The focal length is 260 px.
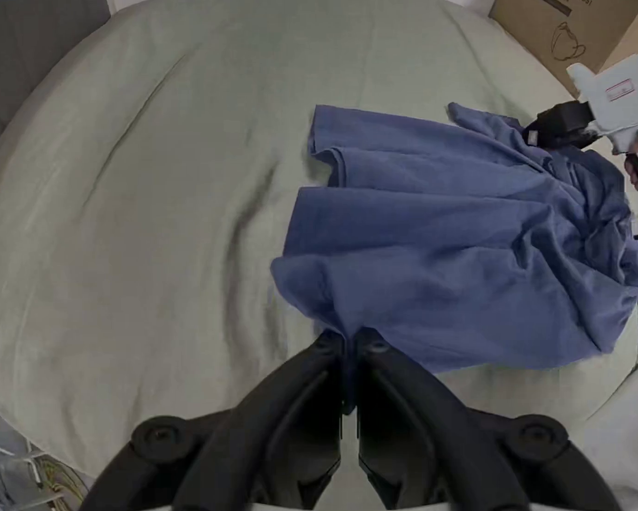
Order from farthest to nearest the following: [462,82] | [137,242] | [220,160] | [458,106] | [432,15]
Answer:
[432,15] > [462,82] > [458,106] > [220,160] > [137,242]

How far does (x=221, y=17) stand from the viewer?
13.75 inches

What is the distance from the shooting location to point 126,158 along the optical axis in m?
0.208

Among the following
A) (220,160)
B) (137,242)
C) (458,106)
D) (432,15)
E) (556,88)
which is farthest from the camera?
(432,15)

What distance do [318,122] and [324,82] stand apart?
8.1 cm

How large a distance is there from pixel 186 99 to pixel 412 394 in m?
0.330

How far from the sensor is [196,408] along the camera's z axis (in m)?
0.143

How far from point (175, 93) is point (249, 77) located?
9.3cm

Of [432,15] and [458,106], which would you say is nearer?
[458,106]

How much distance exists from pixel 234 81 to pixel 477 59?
44.1cm

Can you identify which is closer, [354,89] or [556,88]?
[354,89]

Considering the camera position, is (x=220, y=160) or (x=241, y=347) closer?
(x=241, y=347)

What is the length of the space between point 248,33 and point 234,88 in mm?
174

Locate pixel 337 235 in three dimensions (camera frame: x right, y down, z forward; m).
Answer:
(0.012, -0.012, 0.162)

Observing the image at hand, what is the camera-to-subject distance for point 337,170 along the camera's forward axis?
0.652 feet

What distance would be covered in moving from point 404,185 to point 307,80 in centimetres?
18.3

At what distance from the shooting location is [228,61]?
27.4 cm

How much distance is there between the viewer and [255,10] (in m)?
0.363

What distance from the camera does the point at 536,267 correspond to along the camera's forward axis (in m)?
0.168

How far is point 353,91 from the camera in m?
0.256

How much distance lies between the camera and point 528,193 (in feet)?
0.642

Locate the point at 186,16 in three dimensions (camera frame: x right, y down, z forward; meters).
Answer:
(-0.312, -0.497, 0.362)

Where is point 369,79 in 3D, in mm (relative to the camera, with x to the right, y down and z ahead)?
(58, -214, 267)
